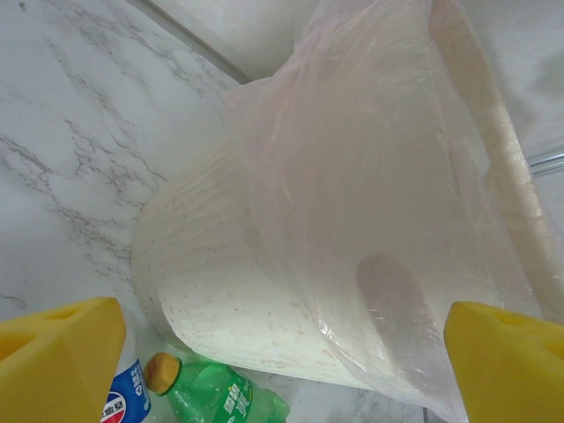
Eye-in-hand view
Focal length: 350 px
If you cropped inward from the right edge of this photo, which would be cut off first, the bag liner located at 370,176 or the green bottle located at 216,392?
The bag liner
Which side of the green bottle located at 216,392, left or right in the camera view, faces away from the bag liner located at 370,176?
Left
